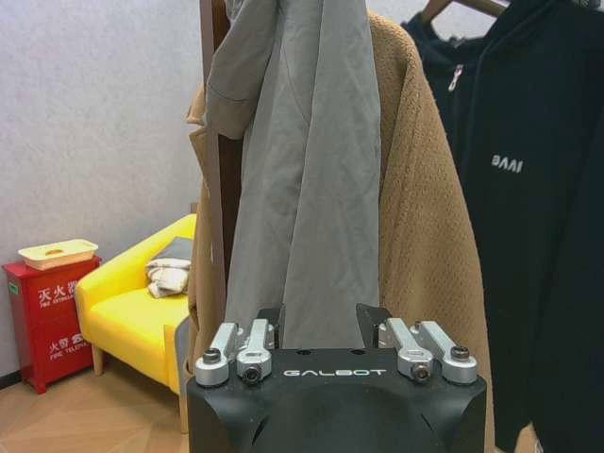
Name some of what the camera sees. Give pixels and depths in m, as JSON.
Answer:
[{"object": "red cabinet", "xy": [52, 322], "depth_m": 1.717}, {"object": "yellow armchair", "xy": [142, 316], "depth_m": 1.608}]

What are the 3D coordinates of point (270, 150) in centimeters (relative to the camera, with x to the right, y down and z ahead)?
(-2.6, -6.2, 28.8)

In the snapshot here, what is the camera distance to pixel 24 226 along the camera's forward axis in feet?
5.752

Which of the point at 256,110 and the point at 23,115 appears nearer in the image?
the point at 256,110

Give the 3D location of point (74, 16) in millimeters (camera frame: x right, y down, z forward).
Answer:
(-1137, -1058, 1814)

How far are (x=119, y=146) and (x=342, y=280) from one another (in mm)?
2189

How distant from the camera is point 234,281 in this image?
36.1 cm

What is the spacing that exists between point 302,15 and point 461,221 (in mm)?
213

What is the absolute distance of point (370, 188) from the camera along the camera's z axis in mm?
231

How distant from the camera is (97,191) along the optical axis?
201.2cm

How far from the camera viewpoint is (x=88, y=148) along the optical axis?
194.7 cm

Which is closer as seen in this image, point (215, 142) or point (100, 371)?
point (215, 142)

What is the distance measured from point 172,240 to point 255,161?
1872mm

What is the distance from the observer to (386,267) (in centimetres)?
33.0

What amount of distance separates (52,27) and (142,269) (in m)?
1.233

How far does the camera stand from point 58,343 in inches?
68.80

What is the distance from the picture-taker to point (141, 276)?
1924mm

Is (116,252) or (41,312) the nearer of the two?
(41,312)
